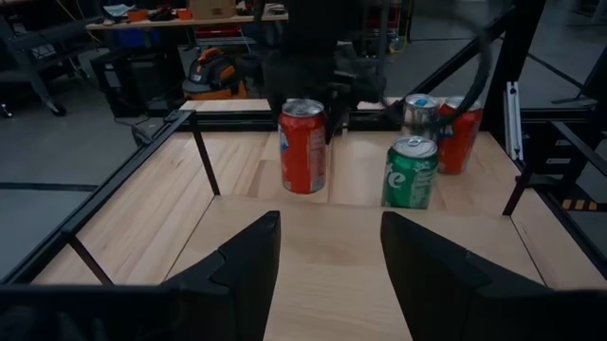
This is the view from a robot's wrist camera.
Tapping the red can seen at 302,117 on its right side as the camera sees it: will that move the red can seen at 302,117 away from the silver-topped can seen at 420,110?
Yes

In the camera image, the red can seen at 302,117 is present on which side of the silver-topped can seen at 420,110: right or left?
Left

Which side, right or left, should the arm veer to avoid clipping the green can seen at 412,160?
Left

